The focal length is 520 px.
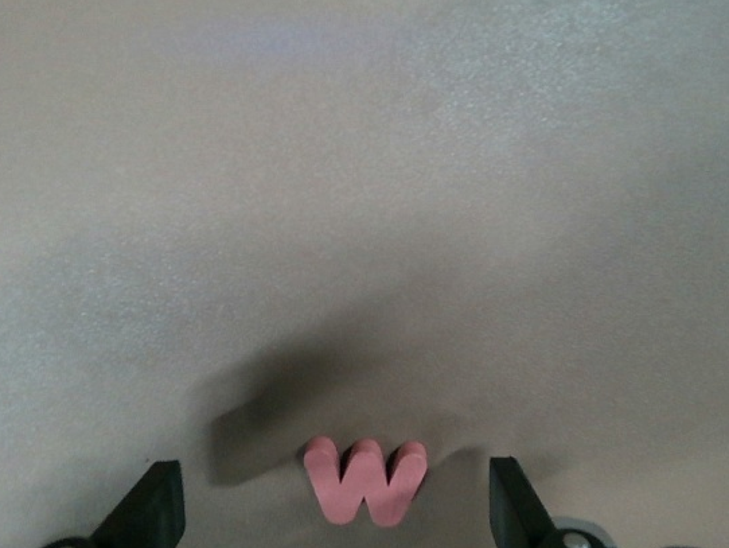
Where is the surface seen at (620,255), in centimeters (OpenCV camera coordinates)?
(7.3, -0.5, 14.6)

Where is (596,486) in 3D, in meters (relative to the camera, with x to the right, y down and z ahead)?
(0.072, 0.066, 0.158)

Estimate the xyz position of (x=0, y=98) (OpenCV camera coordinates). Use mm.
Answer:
(-101, -49, 145)

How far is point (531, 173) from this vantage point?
5.64 inches

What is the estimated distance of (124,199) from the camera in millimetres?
148

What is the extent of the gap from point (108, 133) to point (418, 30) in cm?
9.0

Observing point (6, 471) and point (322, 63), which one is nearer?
point (322, 63)

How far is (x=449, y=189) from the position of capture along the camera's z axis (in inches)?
5.70

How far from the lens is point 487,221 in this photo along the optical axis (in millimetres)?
146

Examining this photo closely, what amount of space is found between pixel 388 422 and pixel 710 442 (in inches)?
3.87

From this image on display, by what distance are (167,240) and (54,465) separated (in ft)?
0.27

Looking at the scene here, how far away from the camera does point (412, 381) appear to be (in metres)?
0.15

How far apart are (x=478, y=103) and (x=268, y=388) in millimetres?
102

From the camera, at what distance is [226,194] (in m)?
0.15

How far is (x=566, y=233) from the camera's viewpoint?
0.478 feet

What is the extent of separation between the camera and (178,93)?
5.63 inches

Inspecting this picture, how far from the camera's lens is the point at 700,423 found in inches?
6.06

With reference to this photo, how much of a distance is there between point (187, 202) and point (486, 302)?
0.09m

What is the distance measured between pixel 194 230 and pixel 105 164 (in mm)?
31

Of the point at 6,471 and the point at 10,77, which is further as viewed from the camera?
the point at 6,471
